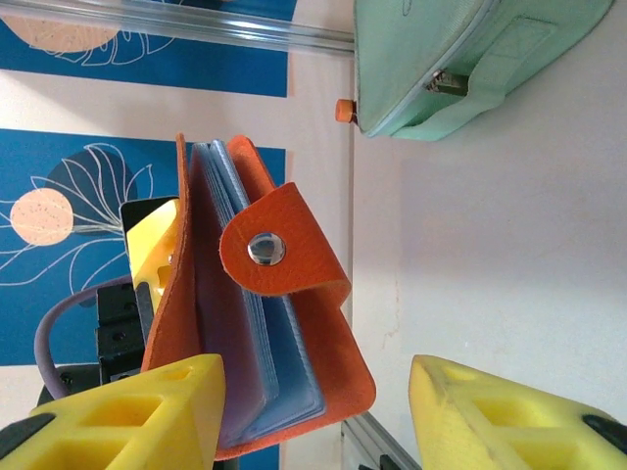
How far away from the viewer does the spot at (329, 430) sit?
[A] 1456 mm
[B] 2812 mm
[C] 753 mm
[C]
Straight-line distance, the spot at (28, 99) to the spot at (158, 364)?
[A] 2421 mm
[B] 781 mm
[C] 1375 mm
[B]
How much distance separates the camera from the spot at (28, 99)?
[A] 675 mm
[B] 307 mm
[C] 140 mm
[A]
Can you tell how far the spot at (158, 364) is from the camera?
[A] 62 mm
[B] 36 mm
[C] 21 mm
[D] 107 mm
[D]
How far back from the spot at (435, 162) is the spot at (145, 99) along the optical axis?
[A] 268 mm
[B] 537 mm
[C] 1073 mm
[A]
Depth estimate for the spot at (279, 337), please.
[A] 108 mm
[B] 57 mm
[A]
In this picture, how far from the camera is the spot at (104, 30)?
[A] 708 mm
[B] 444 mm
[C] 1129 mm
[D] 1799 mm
[A]
